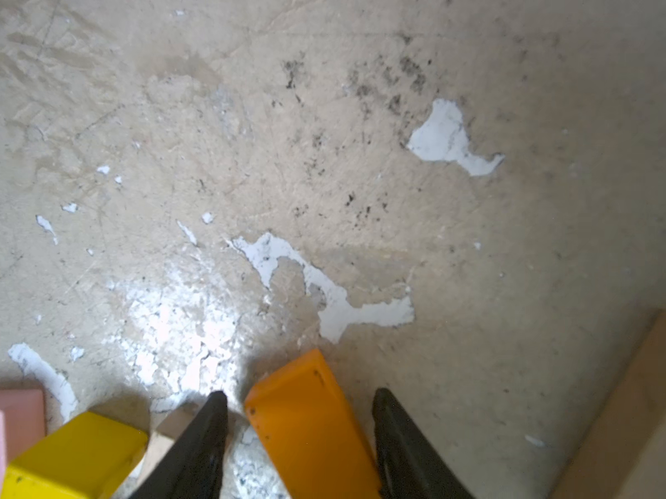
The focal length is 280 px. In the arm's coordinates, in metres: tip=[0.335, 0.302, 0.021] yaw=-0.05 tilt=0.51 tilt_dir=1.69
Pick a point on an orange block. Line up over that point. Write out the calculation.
Orange block: pixel (299, 413)
Going straight down, the gripper lands at: (294, 408)
Offset right in the picture ≈ 0.003 m
Offset up in the picture ≈ 0.005 m
Picture right, in the arm's axes = (cos(yaw), sin(yaw)) = (cos(-0.05), sin(-0.05)) = (0.999, -0.050)
Picture up, in the arm's axes = (-sin(yaw), cos(yaw)) = (0.050, 0.999)
Move = offset right × picture right + offset up × picture up = 0.003 × (0.999, -0.050) + 0.005 × (0.050, 0.999) = (0.003, 0.005) m
New position = tip + move = (0.335, 0.302) + (0.003, 0.005) = (0.338, 0.307) m
Distance to move = √(0.003² + 0.005²) = 0.006 m
Lined up to begin with (within 0.02 m)? 0.006 < 0.02, so yes
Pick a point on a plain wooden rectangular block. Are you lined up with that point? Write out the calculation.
Plain wooden rectangular block: pixel (621, 456)
Going straight down, the gripper lands at: (294, 408)
Offset right in the picture ≈ 0.095 m
Offset up in the picture ≈ -0.007 m
Picture right, in the arm's axes = (cos(yaw), sin(yaw)) = (cos(-0.05), sin(-0.05)) = (0.999, -0.050)
Picture up, in the arm's axes = (-sin(yaw), cos(yaw)) = (0.050, 0.999)
Move = offset right × picture right + offset up × picture up = 0.095 × (0.999, -0.050) + (-0.007) × (0.050, 0.999) = (0.095, -0.012) m
New position = tip + move = (0.335, 0.302) + (0.095, -0.012) = (0.430, 0.290) m
Distance to move = √(0.095² + (-0.012)²) = 0.096 m
Lined up (within 0.02 m)? 0.096 ≥ 0.02, so no
